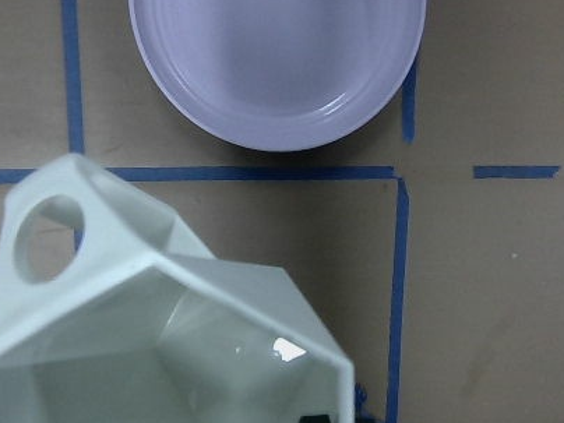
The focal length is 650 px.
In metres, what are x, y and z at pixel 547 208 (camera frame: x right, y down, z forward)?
(0.214, -0.002, 0.515)

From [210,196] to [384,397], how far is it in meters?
0.222

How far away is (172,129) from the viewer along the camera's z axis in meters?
0.460

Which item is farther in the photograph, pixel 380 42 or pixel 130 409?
pixel 380 42

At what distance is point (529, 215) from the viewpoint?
0.514 meters

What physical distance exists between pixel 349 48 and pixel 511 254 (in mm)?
214

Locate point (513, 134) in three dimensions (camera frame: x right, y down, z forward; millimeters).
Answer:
(179, -60, 498)

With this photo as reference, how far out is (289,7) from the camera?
448 millimetres

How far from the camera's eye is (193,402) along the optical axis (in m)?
0.214

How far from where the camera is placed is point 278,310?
15.4 centimetres

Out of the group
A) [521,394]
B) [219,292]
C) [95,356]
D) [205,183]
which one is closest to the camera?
[219,292]

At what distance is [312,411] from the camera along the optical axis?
0.179 m

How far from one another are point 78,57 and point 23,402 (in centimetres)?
33.7

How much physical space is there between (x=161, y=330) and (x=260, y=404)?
0.040m

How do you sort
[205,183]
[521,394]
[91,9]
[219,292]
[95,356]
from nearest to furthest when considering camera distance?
[219,292] → [95,356] → [91,9] → [205,183] → [521,394]

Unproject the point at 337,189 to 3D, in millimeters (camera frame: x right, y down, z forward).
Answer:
(42, -17, 487)

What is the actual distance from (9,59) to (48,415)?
0.342 m

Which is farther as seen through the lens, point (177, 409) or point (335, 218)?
point (335, 218)

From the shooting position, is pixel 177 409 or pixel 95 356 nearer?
pixel 95 356

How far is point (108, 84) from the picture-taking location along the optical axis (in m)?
0.448

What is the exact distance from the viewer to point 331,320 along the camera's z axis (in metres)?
0.508

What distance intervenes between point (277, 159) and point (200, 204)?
0.065 meters

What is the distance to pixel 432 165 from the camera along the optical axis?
0.493m
